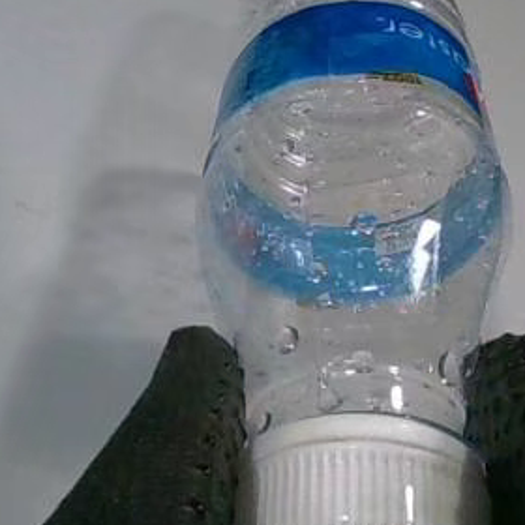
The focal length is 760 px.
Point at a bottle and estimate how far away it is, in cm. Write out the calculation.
Position in the image: (355, 199)
Opposite edges: (207, 271), (494, 271)
Size in the image = 494 - 207 = 287 px
Physical size ≈ 4.4 cm
Distance from the camera = focal length * physical size / size in the image = 760 * 4.4 / 287 = 11.7 cm
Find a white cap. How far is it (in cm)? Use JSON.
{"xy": [362, 509], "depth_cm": 7.7}
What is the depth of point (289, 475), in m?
0.081
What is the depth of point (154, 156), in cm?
22.5
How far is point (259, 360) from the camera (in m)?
0.099
